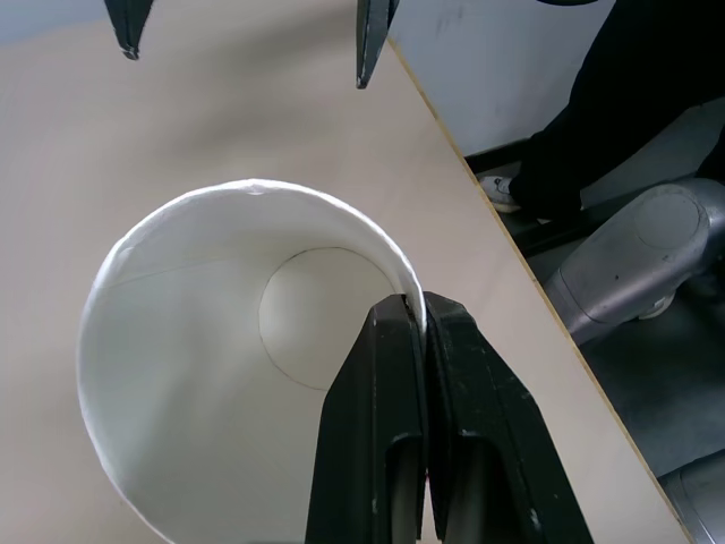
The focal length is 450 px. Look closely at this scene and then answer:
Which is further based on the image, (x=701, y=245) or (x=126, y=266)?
(x=701, y=245)

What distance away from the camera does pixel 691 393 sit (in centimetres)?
94.0

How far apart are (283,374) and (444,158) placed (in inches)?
9.51

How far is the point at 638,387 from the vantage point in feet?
3.16

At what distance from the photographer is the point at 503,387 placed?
0.07 m

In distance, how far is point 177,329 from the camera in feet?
0.37

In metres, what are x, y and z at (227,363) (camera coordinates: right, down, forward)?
(-0.041, 0.027, 0.134)

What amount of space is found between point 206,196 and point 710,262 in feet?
1.61

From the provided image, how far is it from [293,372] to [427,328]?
0.278 ft

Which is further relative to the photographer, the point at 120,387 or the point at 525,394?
the point at 120,387

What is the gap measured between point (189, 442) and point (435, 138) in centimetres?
30.3

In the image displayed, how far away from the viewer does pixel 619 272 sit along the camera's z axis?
0.43m

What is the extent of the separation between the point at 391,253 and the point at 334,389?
0.03 m

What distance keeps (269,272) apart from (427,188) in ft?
0.68

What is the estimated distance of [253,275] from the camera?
140mm

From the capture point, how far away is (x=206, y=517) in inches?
3.46

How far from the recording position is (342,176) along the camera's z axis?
342 millimetres

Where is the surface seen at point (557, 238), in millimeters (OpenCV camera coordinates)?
(440, -79, 1002)

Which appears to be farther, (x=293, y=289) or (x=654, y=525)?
(x=654, y=525)

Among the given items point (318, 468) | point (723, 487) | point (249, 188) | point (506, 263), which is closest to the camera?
point (318, 468)

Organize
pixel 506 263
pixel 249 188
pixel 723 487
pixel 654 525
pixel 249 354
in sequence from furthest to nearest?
pixel 723 487 > pixel 506 263 > pixel 654 525 > pixel 249 354 > pixel 249 188

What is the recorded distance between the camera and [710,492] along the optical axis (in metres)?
0.38

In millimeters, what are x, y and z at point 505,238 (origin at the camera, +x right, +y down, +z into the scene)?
(97, -24, 302)
